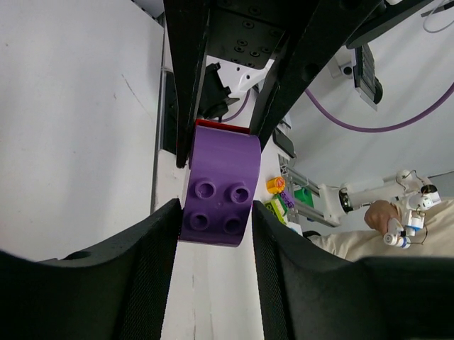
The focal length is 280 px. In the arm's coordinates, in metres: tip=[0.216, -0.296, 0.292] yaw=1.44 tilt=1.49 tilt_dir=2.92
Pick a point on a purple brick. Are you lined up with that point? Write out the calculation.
Purple brick: pixel (220, 166)
Where the gripper would land, going straight down: (30, 273)
Offset right in the picture ≈ -0.023 m (measured parallel to the ground, though from here the point appears right of the landing spot)
Offset up in the picture ≈ 0.003 m
Picture right, in the arm's axes = (cos(yaw), sin(yaw)) = (cos(1.44), sin(1.44)) = (0.130, 0.991)
Picture up, in the arm's axes = (-sin(yaw), cos(yaw)) = (-0.991, 0.130)
Move = offset right × picture right + offset up × picture up = -0.023 × (0.130, 0.991) + 0.003 × (-0.991, 0.130) = (-0.006, -0.022) m
Goal = tip + move = (0.216, -0.296) + (-0.006, -0.022) = (0.210, -0.318) m
Length of the move = √((-0.006)² + (-0.022)²) = 0.023 m
Lined up (within 0.02 m)? 0.023 ≥ 0.02, so no
